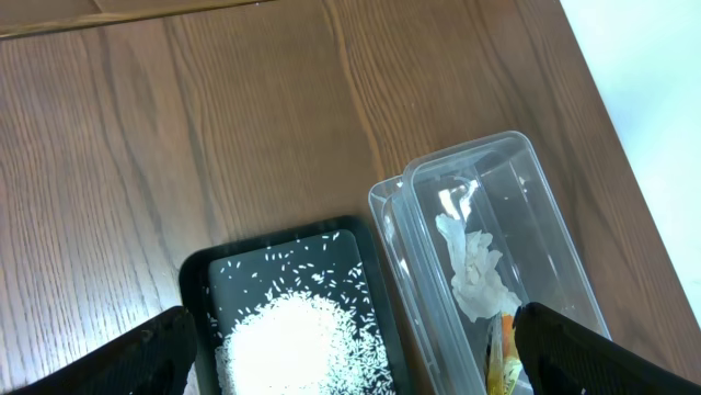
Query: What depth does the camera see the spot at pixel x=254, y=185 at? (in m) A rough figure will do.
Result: around 0.40 metres
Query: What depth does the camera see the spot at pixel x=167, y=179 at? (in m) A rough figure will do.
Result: around 0.38 metres
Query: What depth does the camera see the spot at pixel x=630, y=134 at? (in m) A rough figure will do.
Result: around 0.49 metres
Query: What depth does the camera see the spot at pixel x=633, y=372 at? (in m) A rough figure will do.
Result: around 0.06 metres
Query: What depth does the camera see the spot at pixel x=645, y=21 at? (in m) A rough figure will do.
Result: around 0.44 metres
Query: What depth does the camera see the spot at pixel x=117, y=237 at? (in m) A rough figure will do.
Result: around 0.36 metres
